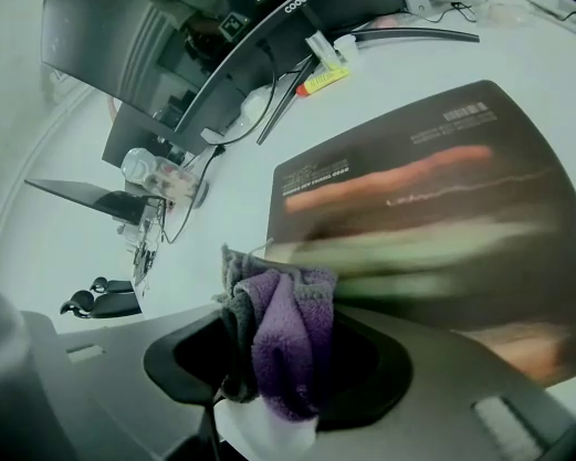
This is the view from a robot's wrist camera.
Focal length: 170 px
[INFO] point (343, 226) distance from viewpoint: 11.8 centimeters
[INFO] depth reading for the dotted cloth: dotted cloth not visible
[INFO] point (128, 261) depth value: 152.1 centimeters
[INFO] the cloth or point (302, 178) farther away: point (302, 178)
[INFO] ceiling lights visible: no
